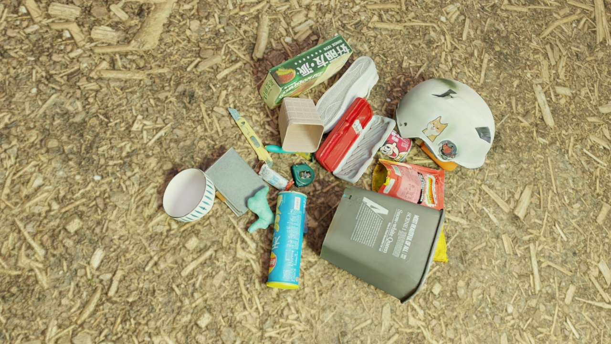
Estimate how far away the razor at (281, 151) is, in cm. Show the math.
Opposite edges: (265, 146), (314, 158)
Real size across the line of sight ≈ 12.5 cm
Size in pixels = √((314 − 265)² + (158 − 146)²) = 50 px
Focal length ≈ 440 px
Depth = focal length × real size / size in pixels = 440 × 12.5 / 50 = 110.0 cm
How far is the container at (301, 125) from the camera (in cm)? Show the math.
Opposite edges: (300, 97), (300, 152)
Real size across the line of sight ≈ 13.2 cm
Size in pixels = 152 − 97 = 55 px
Depth = focal length × real size / size in pixels = 440 × 13.2 / 55 = 105.6 cm
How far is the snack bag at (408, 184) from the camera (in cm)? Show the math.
Opposite edges: (372, 176), (444, 190)
Real size across the line of sight ≈ 19.0 cm
Size in pixels = √((444 − 372)² + (190 − 176)²) = 73 px
Depth = focal length × real size / size in pixels = 440 × 19.0 / 73 = 114.5 cm
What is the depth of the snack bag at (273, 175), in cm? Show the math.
Opposite edges: (256, 165), (289, 188)
Real size across the line of sight ≈ 9.5 cm
Size in pixels = √((289 − 256)² + (188 − 165)²) = 40 px
Depth = focal length × real size / size in pixels = 440 × 9.5 / 40 = 104.5 cm
